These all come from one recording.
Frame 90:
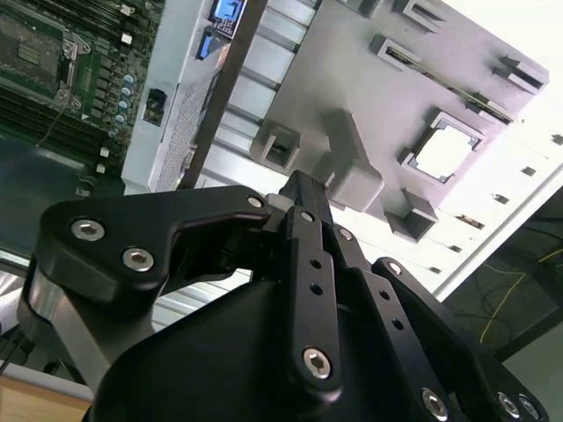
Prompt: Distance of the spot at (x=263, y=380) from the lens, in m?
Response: 0.06

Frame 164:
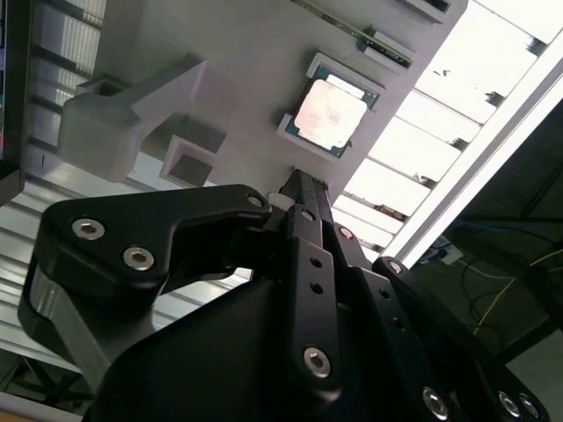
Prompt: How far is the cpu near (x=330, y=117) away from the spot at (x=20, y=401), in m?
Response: 1.08

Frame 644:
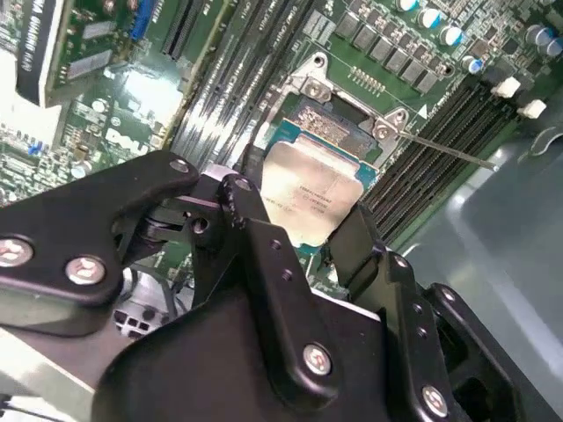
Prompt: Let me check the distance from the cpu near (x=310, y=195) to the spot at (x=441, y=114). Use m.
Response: 0.12

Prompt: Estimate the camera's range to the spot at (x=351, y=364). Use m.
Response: 0.07

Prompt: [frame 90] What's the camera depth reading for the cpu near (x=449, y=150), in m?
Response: 0.34

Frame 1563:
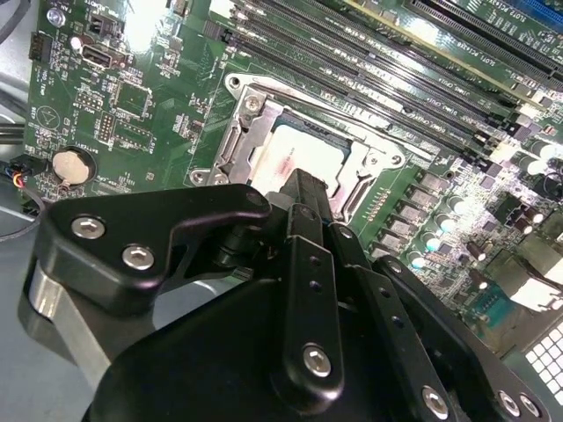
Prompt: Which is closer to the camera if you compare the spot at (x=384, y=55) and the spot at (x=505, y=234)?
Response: spot at (x=384, y=55)

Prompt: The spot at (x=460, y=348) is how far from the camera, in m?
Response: 0.09

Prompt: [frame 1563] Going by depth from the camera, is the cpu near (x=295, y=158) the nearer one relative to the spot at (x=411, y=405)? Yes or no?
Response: no

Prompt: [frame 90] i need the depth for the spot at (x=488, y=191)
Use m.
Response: 0.39

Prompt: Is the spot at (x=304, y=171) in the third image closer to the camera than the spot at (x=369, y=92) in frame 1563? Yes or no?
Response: yes

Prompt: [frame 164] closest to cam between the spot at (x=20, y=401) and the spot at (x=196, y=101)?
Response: spot at (x=196, y=101)

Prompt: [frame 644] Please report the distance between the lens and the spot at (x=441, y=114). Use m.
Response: 0.21

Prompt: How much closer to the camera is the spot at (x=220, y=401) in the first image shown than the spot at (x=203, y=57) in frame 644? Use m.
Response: 0.14

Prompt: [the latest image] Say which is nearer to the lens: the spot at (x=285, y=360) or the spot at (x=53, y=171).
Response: spot at (x=285, y=360)

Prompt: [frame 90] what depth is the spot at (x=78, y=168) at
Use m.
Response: 0.37

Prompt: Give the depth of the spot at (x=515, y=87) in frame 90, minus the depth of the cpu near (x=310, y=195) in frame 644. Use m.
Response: 0.18

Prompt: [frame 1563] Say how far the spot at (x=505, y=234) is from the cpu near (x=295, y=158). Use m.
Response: 0.14

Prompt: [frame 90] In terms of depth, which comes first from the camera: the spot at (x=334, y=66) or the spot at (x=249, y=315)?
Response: spot at (x=249, y=315)

